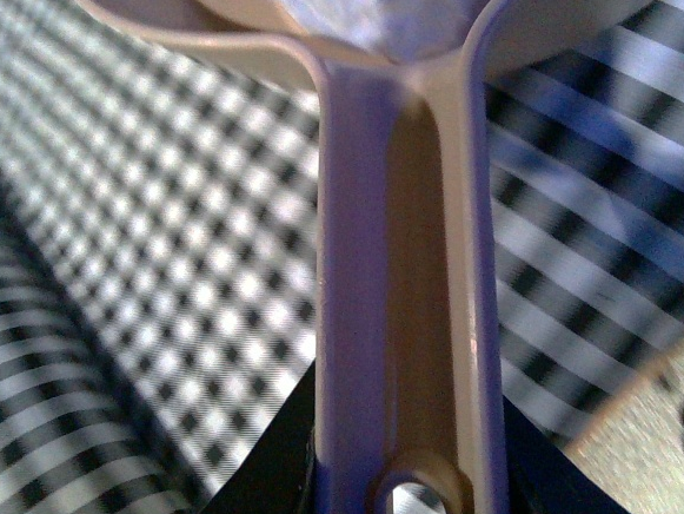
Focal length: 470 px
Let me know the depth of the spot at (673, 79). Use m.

0.133

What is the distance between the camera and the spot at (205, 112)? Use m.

0.226

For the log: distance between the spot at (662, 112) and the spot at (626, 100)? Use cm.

1.0

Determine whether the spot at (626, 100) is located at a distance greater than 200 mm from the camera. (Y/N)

N.

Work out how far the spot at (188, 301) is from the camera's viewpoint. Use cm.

22.4

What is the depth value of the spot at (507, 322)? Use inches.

5.9

